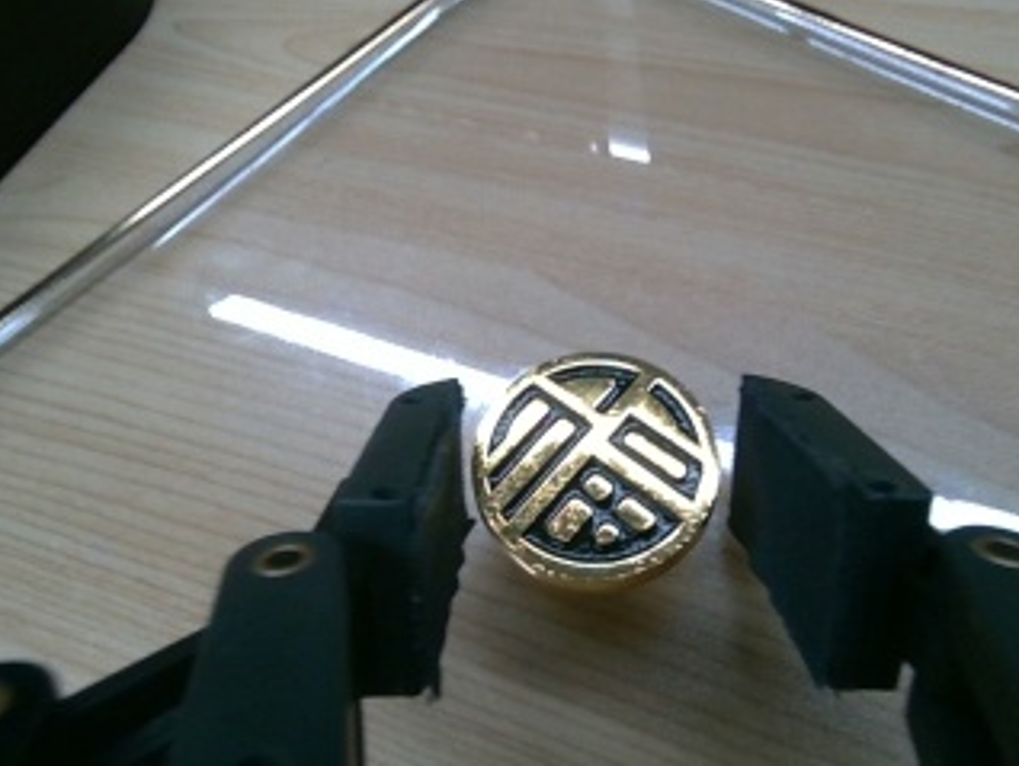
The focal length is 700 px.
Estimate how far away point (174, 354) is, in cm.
14.5
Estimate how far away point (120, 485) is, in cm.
13.1
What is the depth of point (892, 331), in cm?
12.9
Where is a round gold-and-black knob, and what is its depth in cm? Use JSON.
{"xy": [594, 469], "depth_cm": 8.3}
